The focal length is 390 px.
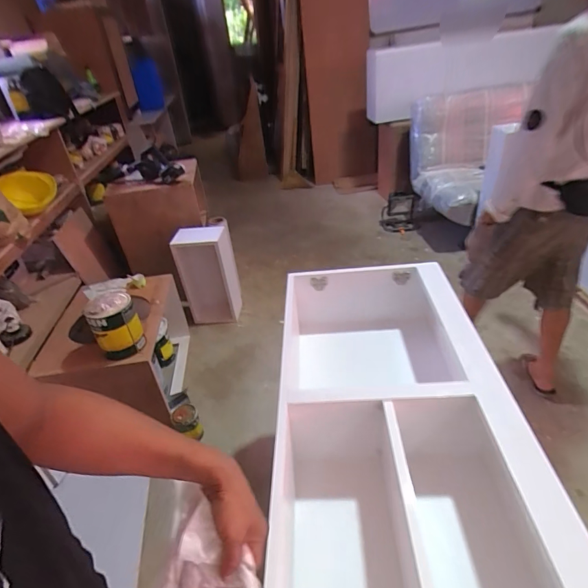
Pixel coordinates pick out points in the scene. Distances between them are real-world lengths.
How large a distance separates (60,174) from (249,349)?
1497 mm

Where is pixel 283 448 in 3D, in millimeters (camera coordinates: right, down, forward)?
(-24, 352, 889)

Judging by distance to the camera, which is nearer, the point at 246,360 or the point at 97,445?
the point at 97,445

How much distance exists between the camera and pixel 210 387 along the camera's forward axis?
1.896m

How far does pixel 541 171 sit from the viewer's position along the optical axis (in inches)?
45.26

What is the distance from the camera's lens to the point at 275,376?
1.916 meters

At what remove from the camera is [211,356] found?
79.16 inches

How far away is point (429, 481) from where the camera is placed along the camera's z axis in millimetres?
889

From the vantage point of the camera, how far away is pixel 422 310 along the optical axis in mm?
1316

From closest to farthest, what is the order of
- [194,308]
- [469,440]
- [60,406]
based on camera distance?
1. [60,406]
2. [469,440]
3. [194,308]

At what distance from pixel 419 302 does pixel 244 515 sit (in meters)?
1.003

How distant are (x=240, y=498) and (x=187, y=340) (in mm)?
1826

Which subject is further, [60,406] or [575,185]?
[575,185]

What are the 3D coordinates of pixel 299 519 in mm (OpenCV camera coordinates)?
(12, 509, 883)

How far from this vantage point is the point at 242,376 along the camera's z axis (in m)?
1.939

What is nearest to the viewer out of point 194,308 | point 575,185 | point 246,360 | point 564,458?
point 575,185

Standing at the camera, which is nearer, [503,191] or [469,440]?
[469,440]

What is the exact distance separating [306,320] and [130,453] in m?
0.998

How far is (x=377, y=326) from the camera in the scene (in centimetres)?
138.5

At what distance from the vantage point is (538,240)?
1.355 m

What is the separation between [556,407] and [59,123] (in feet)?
9.483

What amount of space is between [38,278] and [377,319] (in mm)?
1821

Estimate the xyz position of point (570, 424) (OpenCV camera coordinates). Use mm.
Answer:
(1074, 508, 1522)
